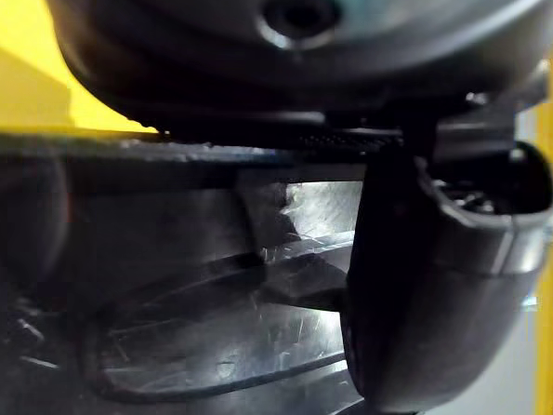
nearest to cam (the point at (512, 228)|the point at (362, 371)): point at (512, 228)
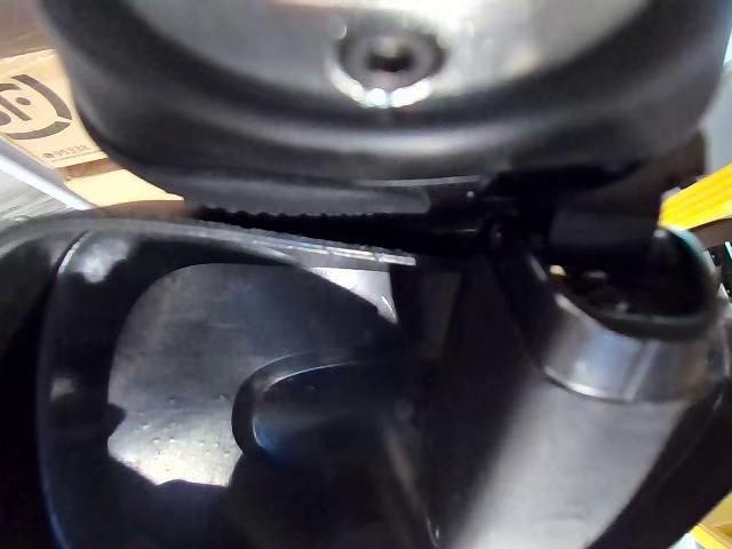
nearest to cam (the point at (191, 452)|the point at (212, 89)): point at (212, 89)
